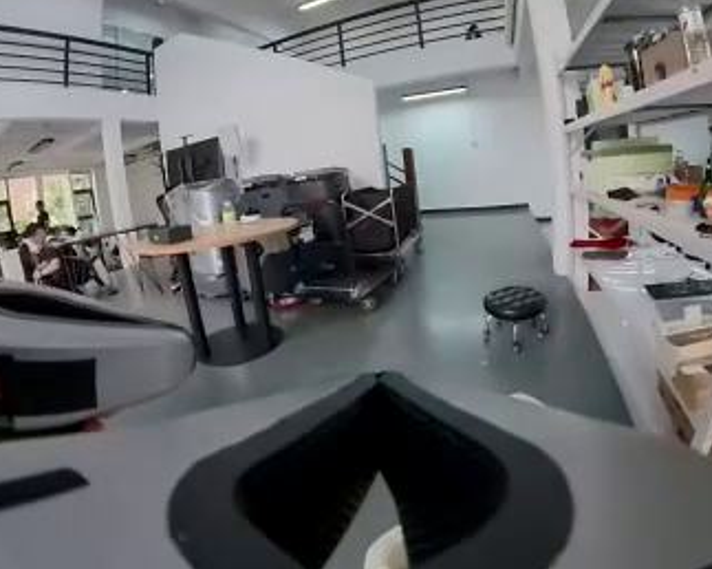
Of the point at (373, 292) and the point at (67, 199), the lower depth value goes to the point at (373, 292).
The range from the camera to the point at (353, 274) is 2.27 m.
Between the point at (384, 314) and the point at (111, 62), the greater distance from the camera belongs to the point at (111, 62).
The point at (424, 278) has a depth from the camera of 2.81 m.
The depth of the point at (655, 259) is 1.48 m.
